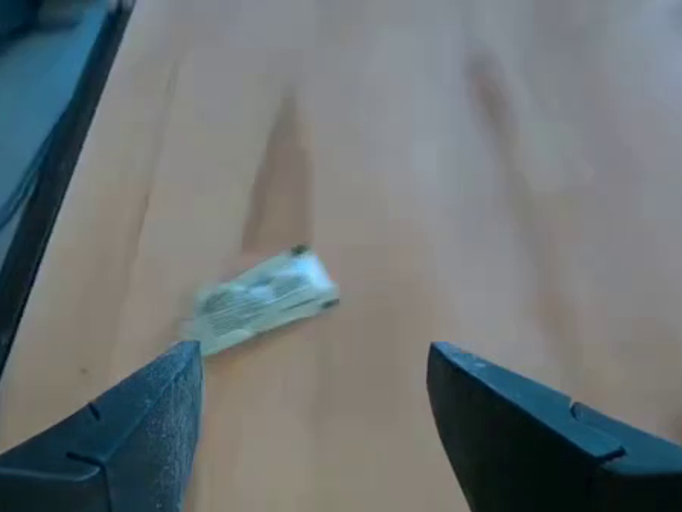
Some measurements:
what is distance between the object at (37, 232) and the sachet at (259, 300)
approx. 14.4 centimetres

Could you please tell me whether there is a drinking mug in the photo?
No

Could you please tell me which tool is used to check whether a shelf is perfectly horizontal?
A spirit level

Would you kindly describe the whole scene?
Two dark gripper fingers reach in from the bottom of the view over a light wooden surface. A small, pale packet with dark markings lies on the wood, slightly blurred. A dark edge runs along the left side, with a bluish area beyond it.

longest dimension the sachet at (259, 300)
approx. 6.5 centimetres

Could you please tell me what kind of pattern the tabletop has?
Wood grain

